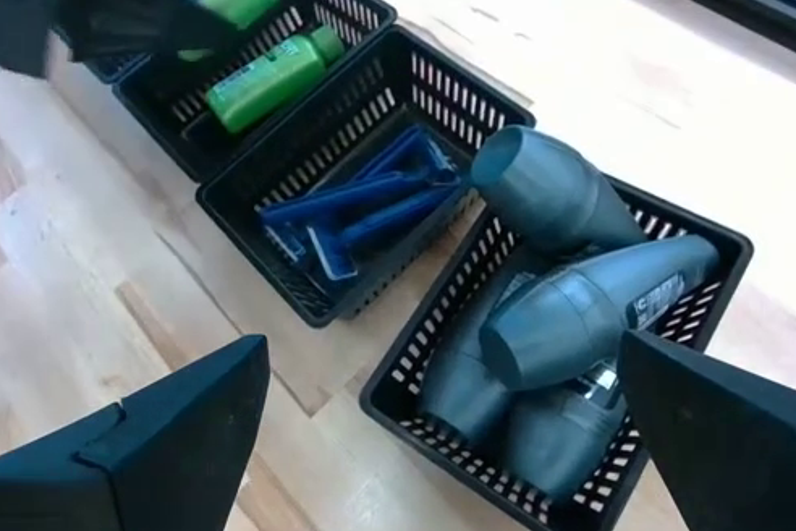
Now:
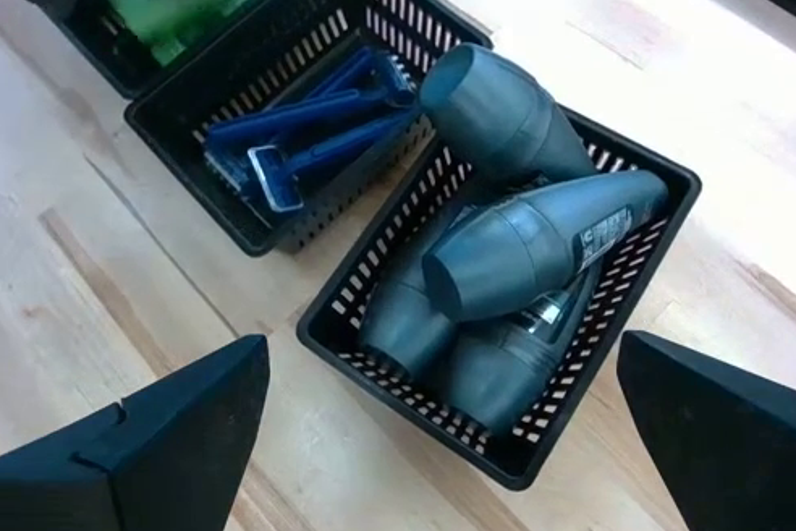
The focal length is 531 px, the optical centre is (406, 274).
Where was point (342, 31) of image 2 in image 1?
[389, 107]
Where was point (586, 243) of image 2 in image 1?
[640, 311]
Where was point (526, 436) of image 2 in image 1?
[589, 504]
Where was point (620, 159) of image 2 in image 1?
[668, 224]
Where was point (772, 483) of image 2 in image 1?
on the gripper
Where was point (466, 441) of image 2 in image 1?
[528, 509]
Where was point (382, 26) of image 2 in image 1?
[428, 102]
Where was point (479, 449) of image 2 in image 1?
[542, 517]
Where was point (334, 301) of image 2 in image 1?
[394, 370]
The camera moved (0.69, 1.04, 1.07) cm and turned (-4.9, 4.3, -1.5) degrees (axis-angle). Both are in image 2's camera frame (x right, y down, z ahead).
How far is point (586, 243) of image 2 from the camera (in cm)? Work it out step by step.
In image 1: (640, 311)
Lens distortion: small
With the camera's turn undone = (640, 311) rotated by (4.9, -4.3, 1.5) degrees = (593, 270)
Shift in y = 270 - 243 = 27 px
Pixels from centre = 270 - 274 = -4 px
Depth = (focal length · move down - pixels from centre · move ahead) / shift = (531 · 1.04 - (-4) · 1.07) / 27 = (552.24 - (-4.28)) / 27 = 556.52 / 27 = 20.6 cm
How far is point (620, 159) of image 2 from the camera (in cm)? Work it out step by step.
In image 1: (668, 224)
Lens distortion: small
With the camera's turn undone = (668, 224) rotated by (4.9, -4.3, 1.5) degrees = (624, 186)
Shift in y = 186 - 159 = 27 px
Pixels from centre = 186 - 274 = -88 px
Depth = (focal length · move down - pixels from centre · move ahead) / shift = (531 · 1.04 - (-88) · 1.07) / 27 = (552.24 - (-94.16)) / 27 = 646.4 / 27 = 23.9 cm
